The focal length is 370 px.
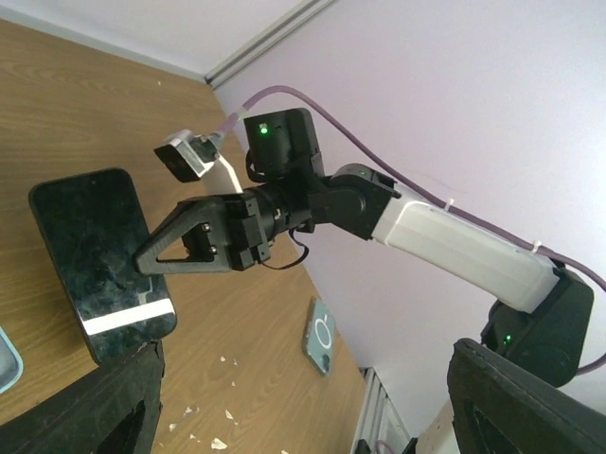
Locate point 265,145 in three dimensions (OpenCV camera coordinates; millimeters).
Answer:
(-36, -87, 376)

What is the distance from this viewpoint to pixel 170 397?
0.357 metres

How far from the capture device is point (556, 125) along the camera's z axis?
63.7cm

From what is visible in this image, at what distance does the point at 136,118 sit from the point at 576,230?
74.9 centimetres

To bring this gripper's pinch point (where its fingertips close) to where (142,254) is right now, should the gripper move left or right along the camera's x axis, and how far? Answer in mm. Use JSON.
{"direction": "left", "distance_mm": 127}

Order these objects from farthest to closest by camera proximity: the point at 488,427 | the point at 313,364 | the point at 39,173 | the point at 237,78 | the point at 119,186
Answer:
the point at 237,78 > the point at 313,364 > the point at 39,173 > the point at 119,186 > the point at 488,427

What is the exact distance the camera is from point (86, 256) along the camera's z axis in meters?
0.273

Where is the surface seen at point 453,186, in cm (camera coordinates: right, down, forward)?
(29.0, -8.4, 70.8)

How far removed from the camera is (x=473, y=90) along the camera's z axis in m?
0.664

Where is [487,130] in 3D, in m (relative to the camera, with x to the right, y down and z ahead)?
(0.338, -0.182, 0.671)

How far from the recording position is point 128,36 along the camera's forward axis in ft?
1.808

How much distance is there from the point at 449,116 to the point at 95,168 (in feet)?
1.940

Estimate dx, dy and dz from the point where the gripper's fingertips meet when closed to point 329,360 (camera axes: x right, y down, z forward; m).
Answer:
(0.050, 0.196, 0.562)

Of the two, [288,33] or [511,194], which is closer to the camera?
[511,194]

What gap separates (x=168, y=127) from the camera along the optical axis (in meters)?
0.553

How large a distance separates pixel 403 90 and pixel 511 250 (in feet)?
1.438

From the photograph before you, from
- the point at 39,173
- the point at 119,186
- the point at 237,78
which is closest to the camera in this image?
the point at 119,186

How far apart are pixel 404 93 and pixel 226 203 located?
510 millimetres

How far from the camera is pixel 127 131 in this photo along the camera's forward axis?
0.470 m

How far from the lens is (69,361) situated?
0.954ft

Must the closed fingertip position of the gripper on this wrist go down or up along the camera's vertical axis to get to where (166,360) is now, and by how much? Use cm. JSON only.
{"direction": "down", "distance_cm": 9.6}

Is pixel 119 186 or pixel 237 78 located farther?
pixel 237 78

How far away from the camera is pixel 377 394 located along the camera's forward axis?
31.23 inches

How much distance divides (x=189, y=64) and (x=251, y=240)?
1.778 feet

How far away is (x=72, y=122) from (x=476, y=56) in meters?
0.642

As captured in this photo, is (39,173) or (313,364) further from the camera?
(313,364)

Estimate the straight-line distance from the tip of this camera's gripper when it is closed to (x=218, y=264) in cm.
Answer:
24.5
